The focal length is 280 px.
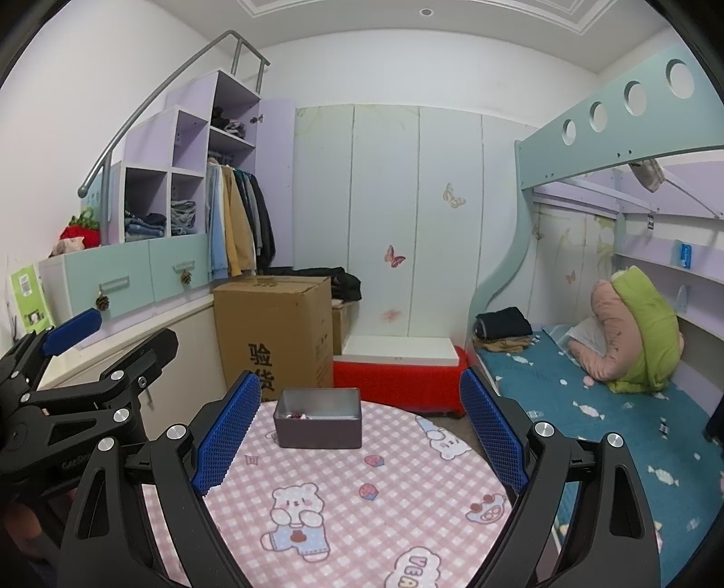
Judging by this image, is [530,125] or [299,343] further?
[530,125]

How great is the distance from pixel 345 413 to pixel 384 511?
234mm

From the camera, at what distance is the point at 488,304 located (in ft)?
5.317

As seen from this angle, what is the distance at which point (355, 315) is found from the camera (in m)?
1.788

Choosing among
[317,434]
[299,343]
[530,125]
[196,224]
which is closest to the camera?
[317,434]

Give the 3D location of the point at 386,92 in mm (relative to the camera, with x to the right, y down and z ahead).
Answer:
(187, -1322, 1405)

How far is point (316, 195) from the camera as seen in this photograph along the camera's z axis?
163.0cm

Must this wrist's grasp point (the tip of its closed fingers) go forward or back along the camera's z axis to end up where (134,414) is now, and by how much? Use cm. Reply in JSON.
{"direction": "back", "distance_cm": 5.6}

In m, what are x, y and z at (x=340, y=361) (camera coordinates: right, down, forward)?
(-0.088, 0.329, 1.501)

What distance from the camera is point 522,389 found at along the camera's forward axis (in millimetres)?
1025

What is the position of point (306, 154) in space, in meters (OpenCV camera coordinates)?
(-0.318, -0.926, 1.569)

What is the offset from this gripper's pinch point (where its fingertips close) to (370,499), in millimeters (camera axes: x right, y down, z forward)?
(18, 243, 194)

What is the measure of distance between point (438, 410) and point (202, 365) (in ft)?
4.105

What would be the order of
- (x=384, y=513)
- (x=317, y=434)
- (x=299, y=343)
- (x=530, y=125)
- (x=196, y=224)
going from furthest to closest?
(x=530, y=125), (x=196, y=224), (x=299, y=343), (x=317, y=434), (x=384, y=513)

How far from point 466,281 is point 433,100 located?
118.4 centimetres

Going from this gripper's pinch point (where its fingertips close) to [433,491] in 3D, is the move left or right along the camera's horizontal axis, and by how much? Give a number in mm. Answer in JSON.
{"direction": "right", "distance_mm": 110}

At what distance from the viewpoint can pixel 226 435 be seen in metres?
0.082

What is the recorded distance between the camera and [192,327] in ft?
3.233

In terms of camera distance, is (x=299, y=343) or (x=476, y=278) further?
(x=476, y=278)

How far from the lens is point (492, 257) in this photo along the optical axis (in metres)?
1.565

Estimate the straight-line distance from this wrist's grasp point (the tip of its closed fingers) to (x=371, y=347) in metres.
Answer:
1.498

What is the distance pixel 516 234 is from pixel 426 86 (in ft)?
3.641

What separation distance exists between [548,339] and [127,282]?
2194 mm

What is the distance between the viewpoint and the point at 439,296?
1682 millimetres

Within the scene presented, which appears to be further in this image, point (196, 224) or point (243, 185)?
point (243, 185)

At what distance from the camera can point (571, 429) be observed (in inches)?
28.46

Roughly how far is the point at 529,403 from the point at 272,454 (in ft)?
3.281
